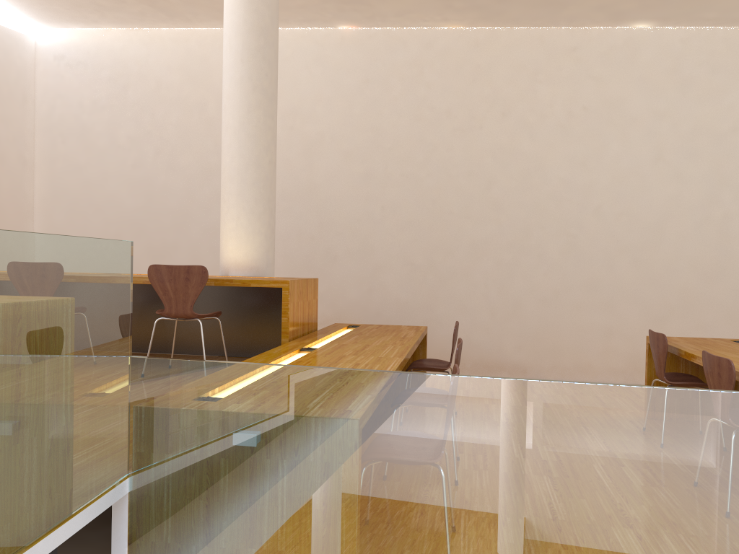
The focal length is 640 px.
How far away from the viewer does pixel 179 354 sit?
4899 mm

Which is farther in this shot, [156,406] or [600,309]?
[600,309]

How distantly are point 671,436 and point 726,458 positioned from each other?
142mm

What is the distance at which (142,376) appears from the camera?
2.07m

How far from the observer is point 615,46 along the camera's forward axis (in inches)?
239

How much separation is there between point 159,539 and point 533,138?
17.1 feet

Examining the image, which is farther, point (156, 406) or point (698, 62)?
point (698, 62)

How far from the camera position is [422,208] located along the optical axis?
6386mm

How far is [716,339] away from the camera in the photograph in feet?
15.0

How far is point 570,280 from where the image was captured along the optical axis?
618cm

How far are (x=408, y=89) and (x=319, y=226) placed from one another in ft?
5.37

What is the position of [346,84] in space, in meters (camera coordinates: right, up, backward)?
(-0.23, 1.95, -6.49)

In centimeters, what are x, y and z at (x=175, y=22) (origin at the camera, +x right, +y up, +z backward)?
(-199, 262, -657)

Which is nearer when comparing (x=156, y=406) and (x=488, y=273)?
(x=156, y=406)

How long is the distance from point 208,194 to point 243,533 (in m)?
5.19

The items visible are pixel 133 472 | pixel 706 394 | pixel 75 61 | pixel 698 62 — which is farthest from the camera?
pixel 75 61

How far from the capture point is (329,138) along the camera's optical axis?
21.4ft

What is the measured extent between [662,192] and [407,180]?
242 centimetres

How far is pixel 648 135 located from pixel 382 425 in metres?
5.21

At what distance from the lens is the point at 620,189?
6.09 metres

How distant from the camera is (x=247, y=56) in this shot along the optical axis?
15.9ft

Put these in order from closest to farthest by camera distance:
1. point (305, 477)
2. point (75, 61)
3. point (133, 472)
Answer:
1. point (305, 477)
2. point (133, 472)
3. point (75, 61)

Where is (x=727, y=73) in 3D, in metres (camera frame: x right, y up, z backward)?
(3.31, 1.88, -5.93)
